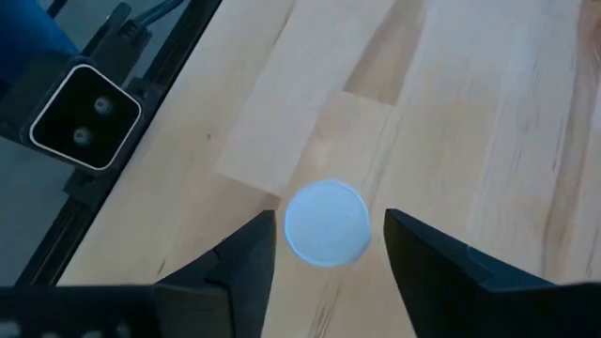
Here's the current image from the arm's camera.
depth of the spot at pixel (301, 159) - 0.160 meters.
measured depth of the spot at pixel (486, 175) - 0.147 meters.
estimated depth of the spot at pixel (329, 170) - 0.157 meters.
depth of the spot at pixel (126, 149) - 0.167 meters.
range to the spot at pixel (535, 23) - 0.170 meters.
